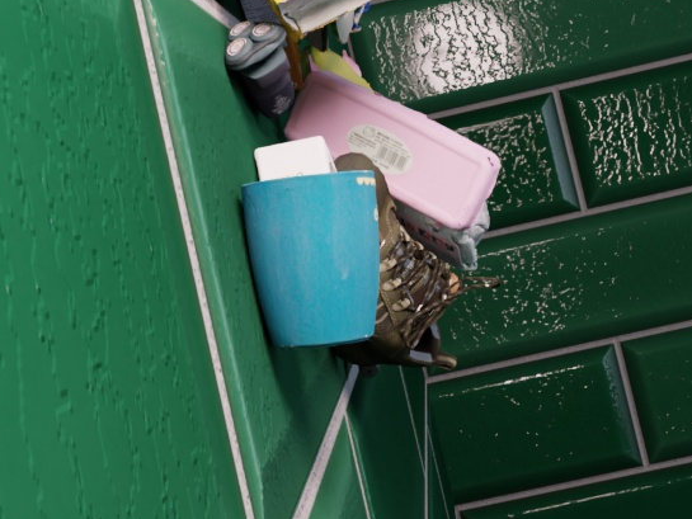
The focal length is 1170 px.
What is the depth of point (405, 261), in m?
0.938
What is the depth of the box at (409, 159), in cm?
103.9
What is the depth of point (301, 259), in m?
0.700
